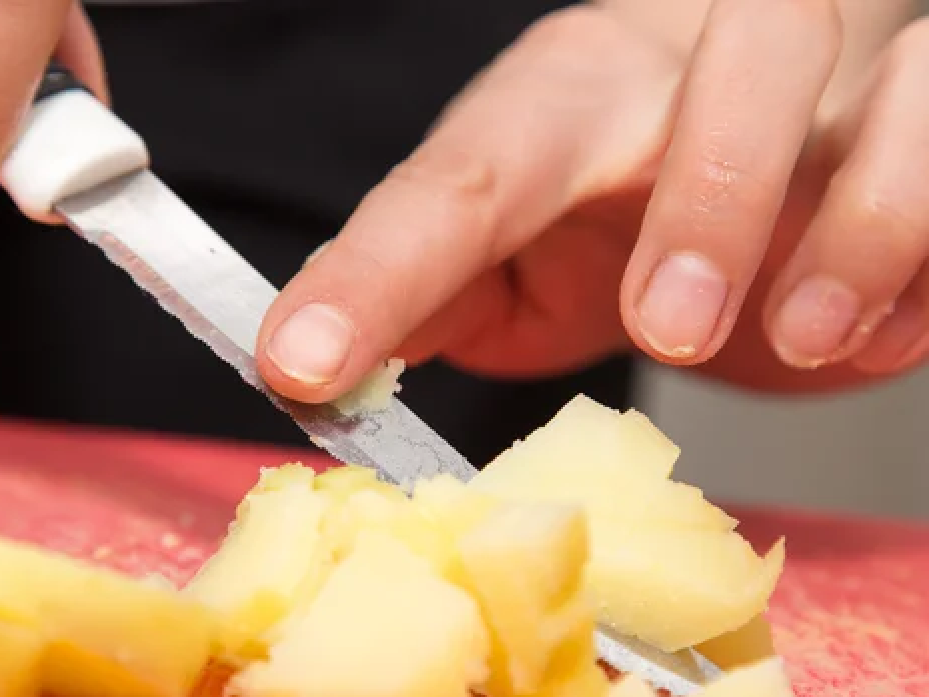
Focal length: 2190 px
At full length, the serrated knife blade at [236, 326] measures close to 0.103 metres.
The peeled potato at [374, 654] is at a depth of 0.239 metres.
